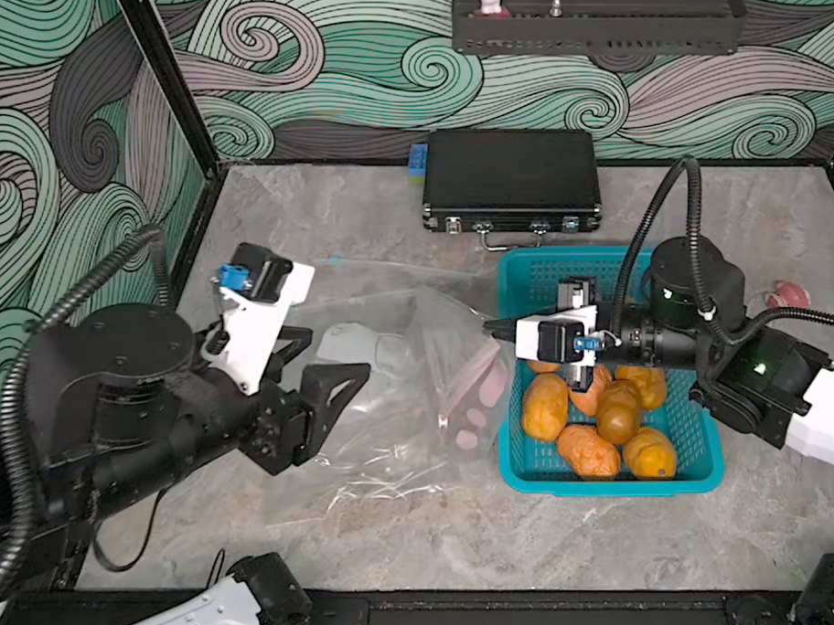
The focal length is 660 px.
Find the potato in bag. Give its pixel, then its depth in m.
(618, 413), 0.836 m
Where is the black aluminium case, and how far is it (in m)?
(464, 168), 1.166 m
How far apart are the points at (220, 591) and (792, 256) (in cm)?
93.3
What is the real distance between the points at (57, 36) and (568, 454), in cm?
85.0
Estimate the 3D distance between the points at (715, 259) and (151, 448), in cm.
40.8
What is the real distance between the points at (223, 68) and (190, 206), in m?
0.270
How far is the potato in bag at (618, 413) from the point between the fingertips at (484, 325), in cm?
30.1
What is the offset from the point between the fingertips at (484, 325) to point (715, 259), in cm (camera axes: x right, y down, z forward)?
18.4, -6.9, -10.7
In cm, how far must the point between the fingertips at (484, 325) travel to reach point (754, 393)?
24.4
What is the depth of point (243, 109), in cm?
119.3
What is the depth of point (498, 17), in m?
0.957
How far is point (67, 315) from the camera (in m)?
0.339
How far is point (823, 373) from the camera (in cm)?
51.4
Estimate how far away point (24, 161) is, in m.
0.797
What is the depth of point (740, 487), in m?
0.861
